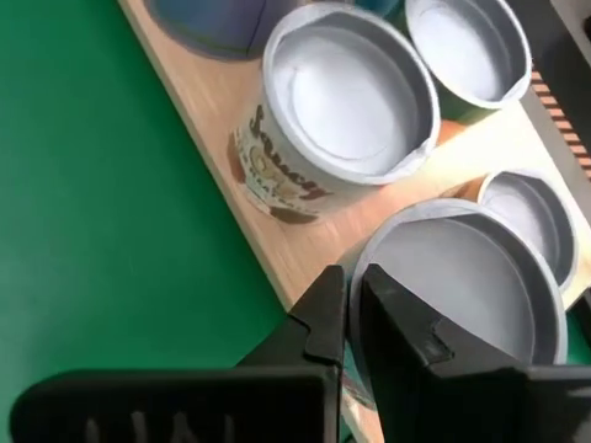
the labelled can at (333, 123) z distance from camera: 12.9 centimetres.
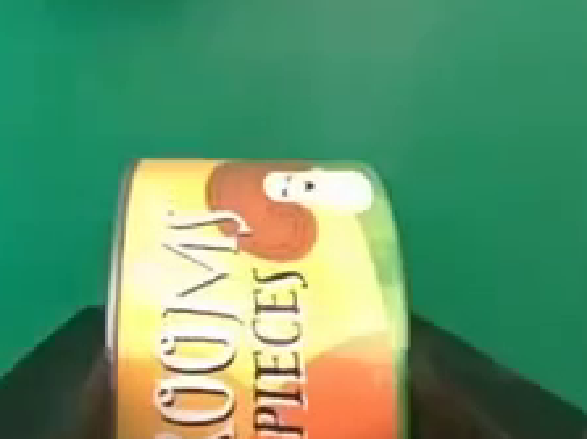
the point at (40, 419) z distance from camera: 7.2 centimetres.
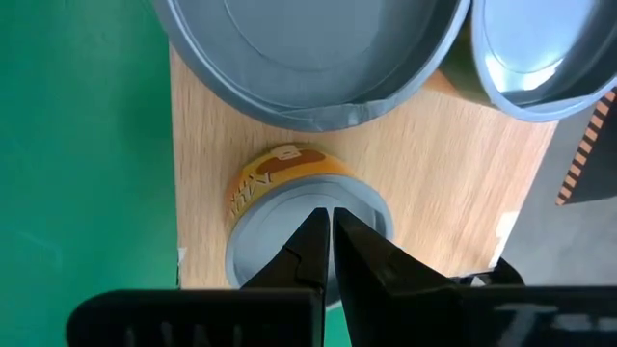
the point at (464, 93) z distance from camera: 9.4 centimetres.
